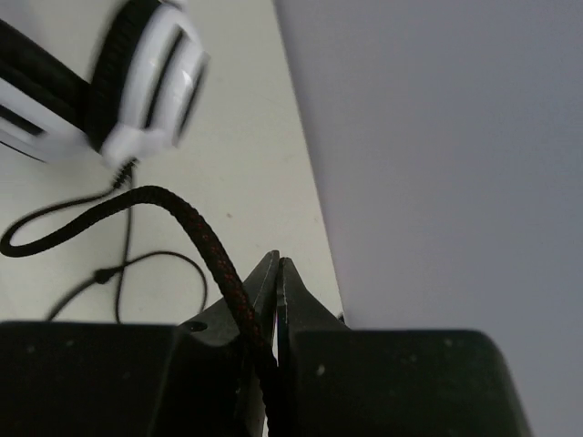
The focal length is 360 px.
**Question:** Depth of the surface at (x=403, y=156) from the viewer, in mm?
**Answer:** About 571 millimetres.

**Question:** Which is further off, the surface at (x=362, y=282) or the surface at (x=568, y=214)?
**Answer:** The surface at (x=362, y=282).

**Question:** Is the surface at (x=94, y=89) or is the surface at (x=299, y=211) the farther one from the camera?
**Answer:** The surface at (x=299, y=211).

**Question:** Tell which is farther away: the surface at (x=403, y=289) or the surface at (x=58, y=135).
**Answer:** The surface at (x=403, y=289).

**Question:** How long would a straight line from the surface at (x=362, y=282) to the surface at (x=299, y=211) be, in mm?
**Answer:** About 192 millimetres.

